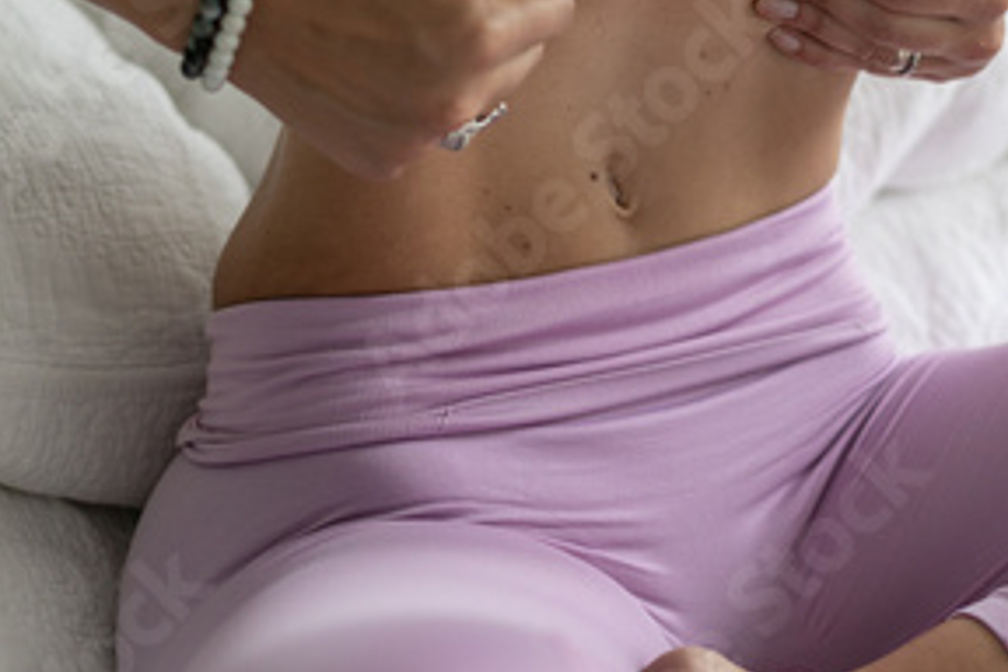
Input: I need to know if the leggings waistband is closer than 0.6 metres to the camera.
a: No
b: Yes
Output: a
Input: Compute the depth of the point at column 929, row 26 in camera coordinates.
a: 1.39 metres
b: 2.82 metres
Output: a
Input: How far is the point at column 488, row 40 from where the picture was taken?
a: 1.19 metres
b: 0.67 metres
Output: a
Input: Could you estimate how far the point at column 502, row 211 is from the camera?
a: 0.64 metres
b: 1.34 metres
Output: b
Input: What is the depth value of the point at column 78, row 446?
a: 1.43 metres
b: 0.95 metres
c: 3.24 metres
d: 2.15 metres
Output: a
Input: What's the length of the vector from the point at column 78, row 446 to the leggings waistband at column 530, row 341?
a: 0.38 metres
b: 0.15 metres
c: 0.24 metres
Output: c
